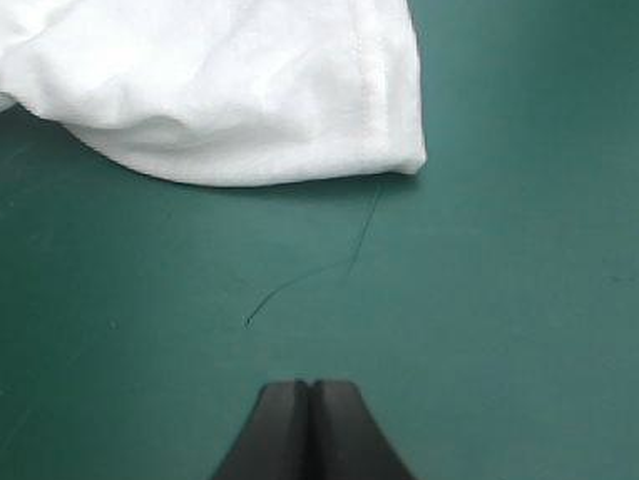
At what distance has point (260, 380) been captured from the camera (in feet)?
0.807

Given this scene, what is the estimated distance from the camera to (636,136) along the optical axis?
277mm

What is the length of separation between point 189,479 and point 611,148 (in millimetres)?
170

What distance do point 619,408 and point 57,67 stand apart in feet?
0.654

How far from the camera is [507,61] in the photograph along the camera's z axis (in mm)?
288

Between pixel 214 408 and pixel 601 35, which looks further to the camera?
pixel 601 35

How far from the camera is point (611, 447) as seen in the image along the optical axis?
0.239 meters

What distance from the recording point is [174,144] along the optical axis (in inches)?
10.38

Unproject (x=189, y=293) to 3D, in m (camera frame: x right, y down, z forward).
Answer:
(-0.040, 0.017, 0.256)

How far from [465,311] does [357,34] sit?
10.0 centimetres

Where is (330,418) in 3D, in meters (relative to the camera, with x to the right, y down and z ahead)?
(0.001, 0.023, 0.105)

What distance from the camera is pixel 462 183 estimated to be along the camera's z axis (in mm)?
271

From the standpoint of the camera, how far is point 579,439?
240 mm

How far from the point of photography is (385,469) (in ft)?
0.303

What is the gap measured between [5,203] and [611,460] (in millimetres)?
200

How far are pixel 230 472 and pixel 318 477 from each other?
0.036 feet

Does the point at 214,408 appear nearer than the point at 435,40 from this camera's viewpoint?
Yes

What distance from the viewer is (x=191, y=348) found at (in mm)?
249

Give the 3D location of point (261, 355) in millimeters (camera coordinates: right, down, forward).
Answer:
(-17, 35, 249)

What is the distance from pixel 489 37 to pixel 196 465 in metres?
0.175

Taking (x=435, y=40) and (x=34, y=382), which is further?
(x=435, y=40)
